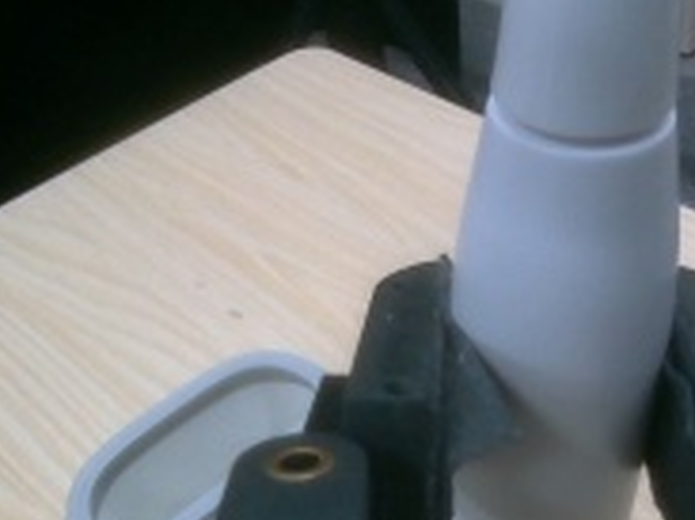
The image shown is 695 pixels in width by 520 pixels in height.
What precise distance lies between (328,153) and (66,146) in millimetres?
725

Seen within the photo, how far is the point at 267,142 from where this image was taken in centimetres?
53.5

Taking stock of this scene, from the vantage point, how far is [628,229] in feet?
0.254

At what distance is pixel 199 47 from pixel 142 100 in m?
0.117

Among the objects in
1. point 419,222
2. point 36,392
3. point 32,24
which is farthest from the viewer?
point 32,24

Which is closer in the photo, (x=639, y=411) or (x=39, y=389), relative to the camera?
(x=639, y=411)

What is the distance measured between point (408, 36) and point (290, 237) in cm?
109.7

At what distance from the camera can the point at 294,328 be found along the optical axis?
1.354ft

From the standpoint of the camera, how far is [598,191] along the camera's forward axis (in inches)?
2.97

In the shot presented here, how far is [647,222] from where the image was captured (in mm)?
78

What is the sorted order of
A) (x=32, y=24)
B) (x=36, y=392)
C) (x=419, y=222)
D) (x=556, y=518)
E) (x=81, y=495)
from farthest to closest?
1. (x=32, y=24)
2. (x=419, y=222)
3. (x=36, y=392)
4. (x=81, y=495)
5. (x=556, y=518)

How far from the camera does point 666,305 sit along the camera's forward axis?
0.084 metres

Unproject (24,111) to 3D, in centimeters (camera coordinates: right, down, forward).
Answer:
(-38.9, -18.2, 108.1)

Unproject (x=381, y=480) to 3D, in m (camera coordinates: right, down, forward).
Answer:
(0.003, 0.020, 0.075)

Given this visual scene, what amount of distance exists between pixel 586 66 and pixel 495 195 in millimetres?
16

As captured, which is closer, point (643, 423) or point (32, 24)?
point (643, 423)

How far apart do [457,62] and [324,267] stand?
123.5cm

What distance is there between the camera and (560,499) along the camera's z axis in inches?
3.69

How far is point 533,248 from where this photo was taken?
0.080 meters

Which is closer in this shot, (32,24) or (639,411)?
(639,411)

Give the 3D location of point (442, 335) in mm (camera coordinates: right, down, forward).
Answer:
(10, 8, 86)

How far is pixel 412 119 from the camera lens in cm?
52.9
